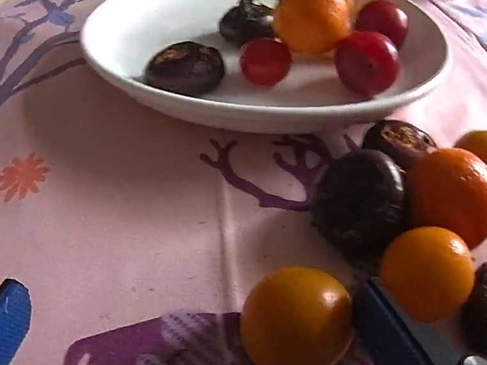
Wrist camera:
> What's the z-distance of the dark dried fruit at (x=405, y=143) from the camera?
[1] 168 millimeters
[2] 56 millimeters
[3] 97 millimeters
1
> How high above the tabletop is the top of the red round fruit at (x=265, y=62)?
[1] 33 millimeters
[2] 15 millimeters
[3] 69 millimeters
1
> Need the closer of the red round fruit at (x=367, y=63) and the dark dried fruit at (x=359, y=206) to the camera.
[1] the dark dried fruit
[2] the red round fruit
1
